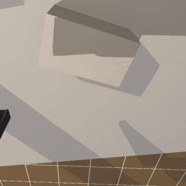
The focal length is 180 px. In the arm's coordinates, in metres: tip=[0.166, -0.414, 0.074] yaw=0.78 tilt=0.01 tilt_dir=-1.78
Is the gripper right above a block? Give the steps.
Block: pixel (86, 46)
Going straight down, the gripper lands at: (94, 64)
Gap right in the picture ≈ -0.007 m
Gap up in the picture ≈ 0.016 m
Picture right, in the arm's axes = (cos(yaw), sin(yaw)) = (cos(0.78), sin(0.78)) = (0.711, 0.703)
Picture up, in the arm's axes = (-sin(yaw), cos(yaw)) = (-0.703, 0.711)
Move = gap right × picture right + gap up × picture up = -0.007 × (0.711, 0.703) + 0.016 × (-0.703, 0.711) = (-0.016, 0.006) m
Target = tip + move = (0.166, -0.414) + (-0.016, 0.006) = (0.150, -0.408) m
Distance to move = √((-0.016)² + 0.006²) = 0.017 m
Lined up (within 0.02 m)? 0.017 < 0.02, so yes
